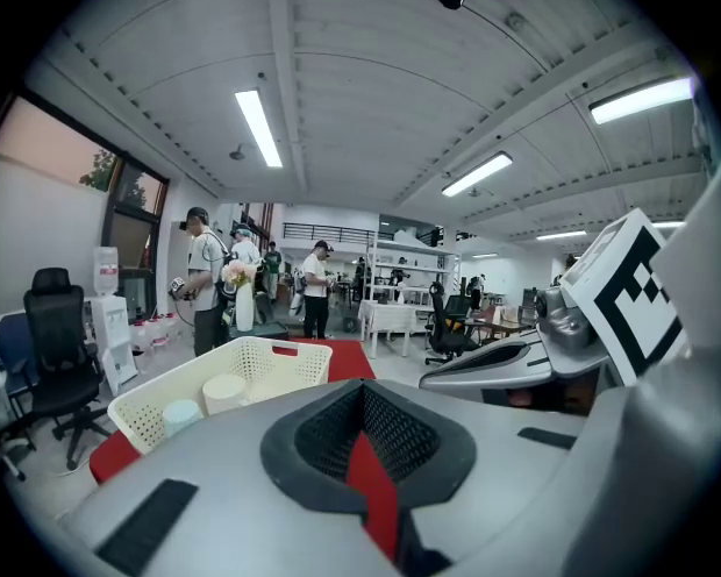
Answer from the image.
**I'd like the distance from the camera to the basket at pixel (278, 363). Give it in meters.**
0.40 metres.

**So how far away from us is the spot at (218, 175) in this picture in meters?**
2.39 metres.

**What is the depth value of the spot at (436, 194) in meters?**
3.12 metres.

